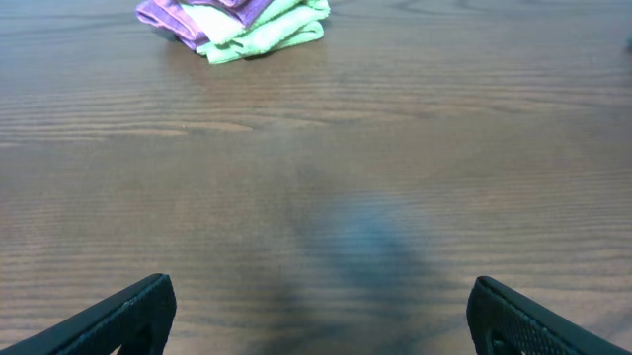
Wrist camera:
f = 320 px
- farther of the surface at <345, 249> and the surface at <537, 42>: The surface at <537, 42>.
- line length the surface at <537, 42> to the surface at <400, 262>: 364 millimeters.
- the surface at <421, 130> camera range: 305 millimeters.
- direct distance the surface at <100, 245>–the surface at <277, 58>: 272 millimeters.
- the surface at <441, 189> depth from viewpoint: 261 millimeters.
